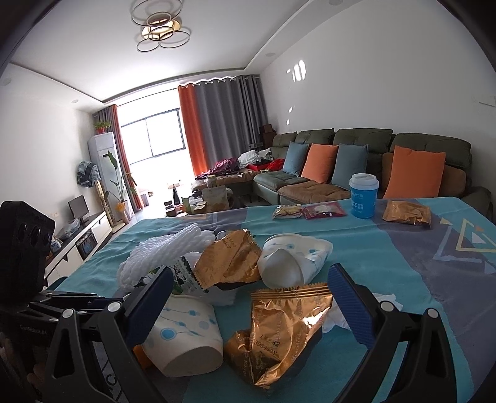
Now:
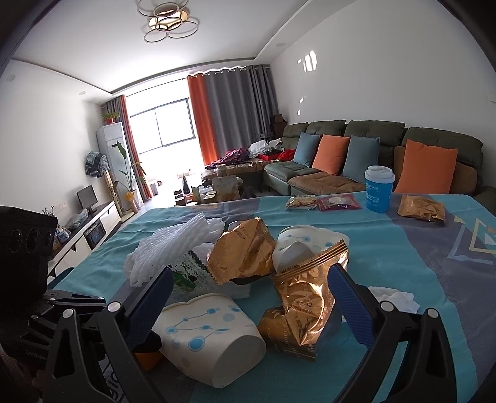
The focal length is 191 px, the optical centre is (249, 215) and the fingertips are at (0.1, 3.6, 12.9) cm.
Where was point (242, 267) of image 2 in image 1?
[227, 273]
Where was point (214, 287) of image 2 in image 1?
[198, 294]
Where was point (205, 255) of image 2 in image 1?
[193, 262]
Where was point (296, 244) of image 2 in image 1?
[280, 251]
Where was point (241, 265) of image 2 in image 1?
[226, 271]
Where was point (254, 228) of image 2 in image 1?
[241, 239]
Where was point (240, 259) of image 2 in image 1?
[225, 266]
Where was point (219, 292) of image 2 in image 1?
[202, 299]
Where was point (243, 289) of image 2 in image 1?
[227, 296]
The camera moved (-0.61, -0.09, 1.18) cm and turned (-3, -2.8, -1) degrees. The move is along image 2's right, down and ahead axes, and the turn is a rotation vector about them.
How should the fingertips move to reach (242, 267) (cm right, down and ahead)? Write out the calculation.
Match in image 1: (227, 273)
Lens distortion: small
Without the rotation = (227, 273) rotated by (3, 2.8, 1) degrees = (236, 262)
Parallax in x = 236 - 242 = -6 px, too small to triangulate
Depth ≈ 18.5 cm
Right of the camera ≈ -0.7 cm
Down from the camera ≈ 5.3 cm
From the fingertips = (right, down, depth) - fingertips = (-0.7, 5.3, 18.5) - (0.1, 3.6, 12.9) = (-0.8, 1.7, 5.6) cm
If I closed now, would that point be between the fingertips? no
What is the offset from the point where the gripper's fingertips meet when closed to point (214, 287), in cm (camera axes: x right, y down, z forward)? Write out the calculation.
Match in image 1: (198, 294)
Lens distortion: small
Without the rotation = (198, 294) rotated by (3, 2.8, 1) degrees = (208, 281)
Parallax in x = 208 - 214 = -6 px, too small to triangulate
Depth ≈ 17.9 cm
Right of the camera ≈ -3.6 cm
Down from the camera ≈ 7.3 cm
From the fingertips = (right, down, depth) - fingertips = (-3.6, 7.3, 17.9) - (0.1, 3.6, 12.9) = (-3.7, 3.7, 5.0) cm
If I closed now, would that point be between the fingertips? no
